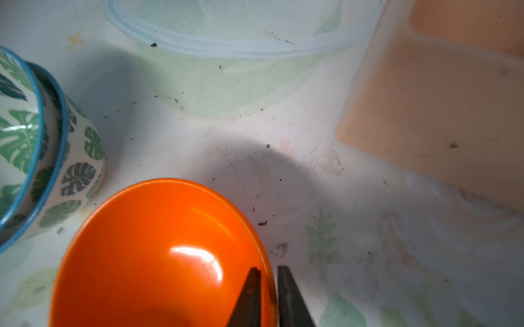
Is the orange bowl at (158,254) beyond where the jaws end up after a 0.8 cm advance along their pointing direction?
Yes
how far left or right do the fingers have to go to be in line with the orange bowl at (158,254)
Left by 0.068 m
